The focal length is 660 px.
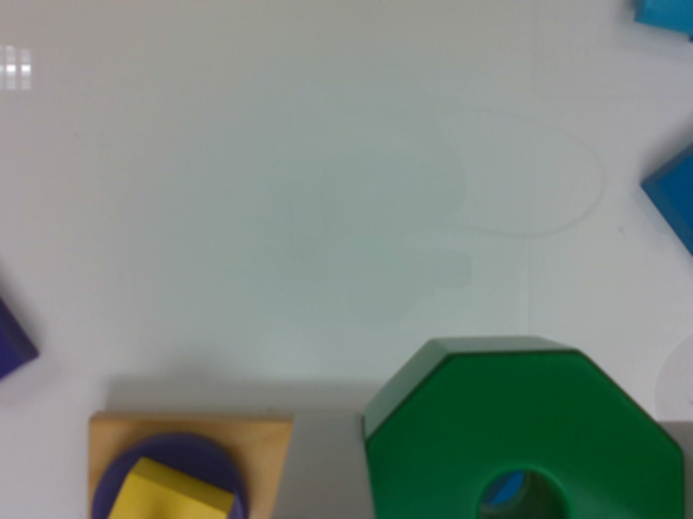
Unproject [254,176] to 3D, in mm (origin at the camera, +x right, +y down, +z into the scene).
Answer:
(-50, -44, 356)

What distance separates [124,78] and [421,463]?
1.008 ft

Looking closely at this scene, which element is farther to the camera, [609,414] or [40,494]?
[40,494]

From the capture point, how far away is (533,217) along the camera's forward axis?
0.36m

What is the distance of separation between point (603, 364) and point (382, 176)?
6.23 inches

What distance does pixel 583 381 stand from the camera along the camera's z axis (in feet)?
0.34

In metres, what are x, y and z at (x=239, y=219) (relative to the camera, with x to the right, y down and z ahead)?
(-0.059, -0.021, 0.358)

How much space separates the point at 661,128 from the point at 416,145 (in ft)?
0.43

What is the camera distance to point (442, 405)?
0.10m

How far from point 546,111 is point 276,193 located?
0.495ft

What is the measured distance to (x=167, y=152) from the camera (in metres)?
0.35

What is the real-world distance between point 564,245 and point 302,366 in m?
0.16

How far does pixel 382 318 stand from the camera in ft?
1.19

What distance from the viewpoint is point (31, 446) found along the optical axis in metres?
0.36

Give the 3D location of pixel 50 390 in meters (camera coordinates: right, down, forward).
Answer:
(-0.161, 0.072, 0.363)

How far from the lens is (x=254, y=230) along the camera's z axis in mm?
358

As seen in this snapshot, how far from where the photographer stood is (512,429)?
0.10 m

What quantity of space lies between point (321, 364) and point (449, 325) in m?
0.07

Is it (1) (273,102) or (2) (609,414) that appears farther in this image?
(1) (273,102)

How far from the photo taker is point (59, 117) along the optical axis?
35.4 centimetres
